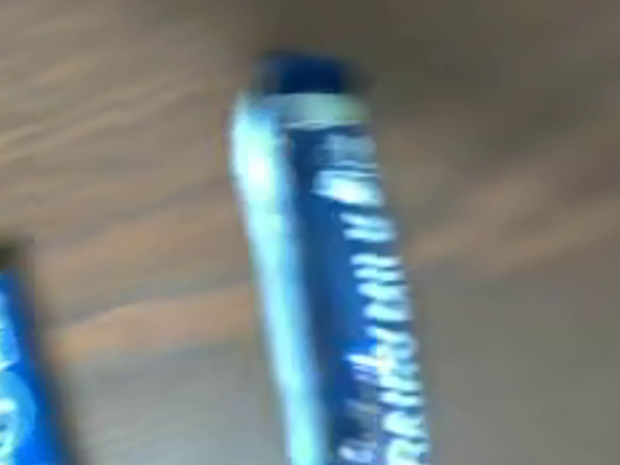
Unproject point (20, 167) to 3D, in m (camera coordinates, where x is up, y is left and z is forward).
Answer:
(0.022, 0.096, 0.278)

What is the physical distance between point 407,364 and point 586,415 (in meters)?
0.058

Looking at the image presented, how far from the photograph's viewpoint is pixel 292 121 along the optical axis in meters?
0.251

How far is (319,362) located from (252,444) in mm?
40

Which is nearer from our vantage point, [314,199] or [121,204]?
[314,199]

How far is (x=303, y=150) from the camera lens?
0.251 meters

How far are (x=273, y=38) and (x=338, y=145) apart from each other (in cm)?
5.1

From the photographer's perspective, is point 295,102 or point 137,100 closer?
point 295,102

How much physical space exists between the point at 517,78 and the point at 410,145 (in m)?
0.036

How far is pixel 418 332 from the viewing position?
27.1cm

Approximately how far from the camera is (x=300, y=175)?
9.87 inches

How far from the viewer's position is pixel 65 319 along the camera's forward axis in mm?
272

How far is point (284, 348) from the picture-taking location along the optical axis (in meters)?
0.263

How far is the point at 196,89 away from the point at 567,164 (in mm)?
112

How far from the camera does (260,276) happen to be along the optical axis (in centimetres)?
27.3

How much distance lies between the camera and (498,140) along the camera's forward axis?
277 millimetres

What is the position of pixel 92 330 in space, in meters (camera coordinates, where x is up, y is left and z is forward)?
(-0.031, 0.070, 0.272)

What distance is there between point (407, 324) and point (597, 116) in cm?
8.1

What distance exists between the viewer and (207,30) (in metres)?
0.282

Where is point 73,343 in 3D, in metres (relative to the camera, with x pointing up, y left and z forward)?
(-0.036, 0.076, 0.271)
